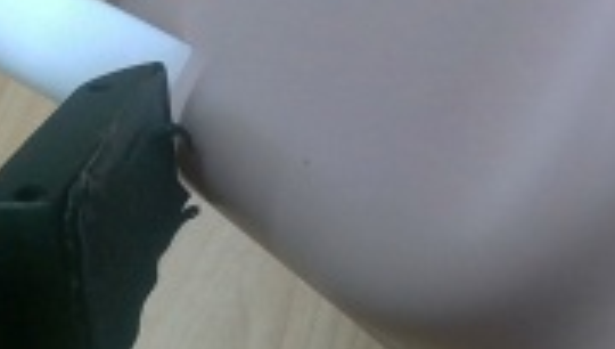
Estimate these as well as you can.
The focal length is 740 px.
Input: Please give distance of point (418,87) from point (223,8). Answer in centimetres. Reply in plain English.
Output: A string stretched from point (418,87) to point (223,8) would measure 3.9 centimetres.
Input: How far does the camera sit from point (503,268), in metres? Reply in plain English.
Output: From the viewpoint of this photo, point (503,268) is 0.077 metres away.
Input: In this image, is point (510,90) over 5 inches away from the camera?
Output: no
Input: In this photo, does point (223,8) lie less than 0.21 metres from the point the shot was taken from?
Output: yes
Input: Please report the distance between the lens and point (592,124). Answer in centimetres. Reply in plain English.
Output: In camera coordinates, point (592,124) has a depth of 7.4 centimetres.
